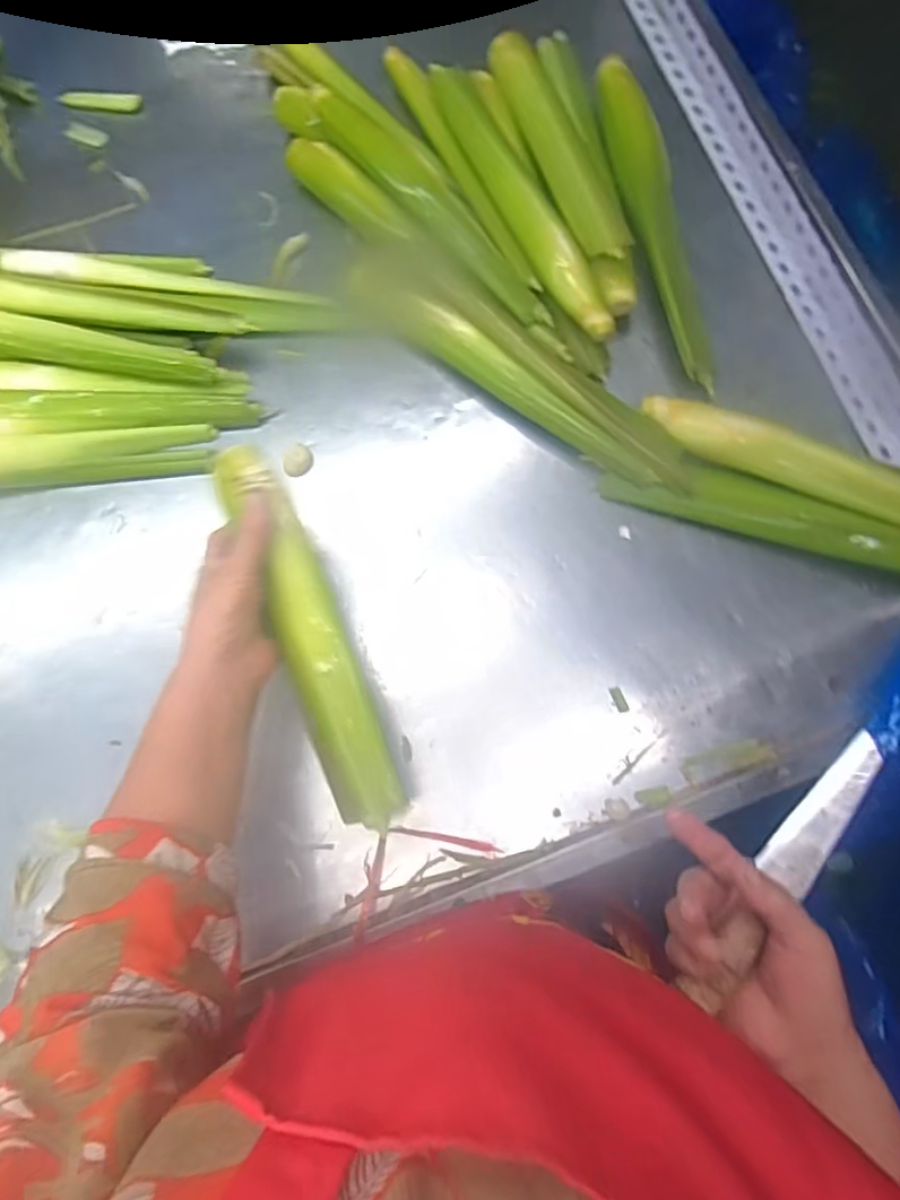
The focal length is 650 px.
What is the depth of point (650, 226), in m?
0.578
